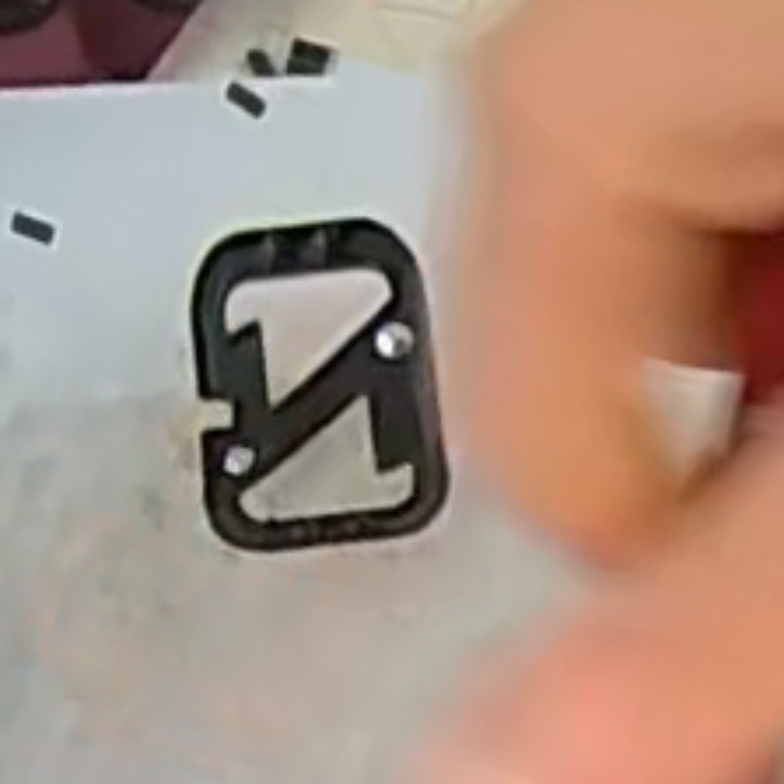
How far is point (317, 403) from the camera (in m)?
0.236
